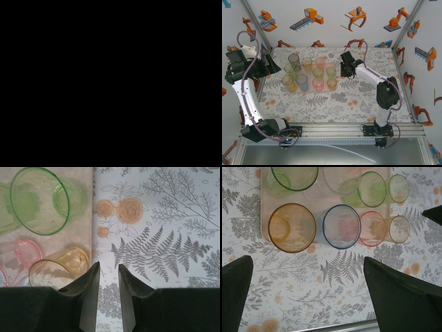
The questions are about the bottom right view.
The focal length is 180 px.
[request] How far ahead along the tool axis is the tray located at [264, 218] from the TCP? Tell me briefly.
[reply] 221mm ahead.
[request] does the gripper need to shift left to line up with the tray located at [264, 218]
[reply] yep
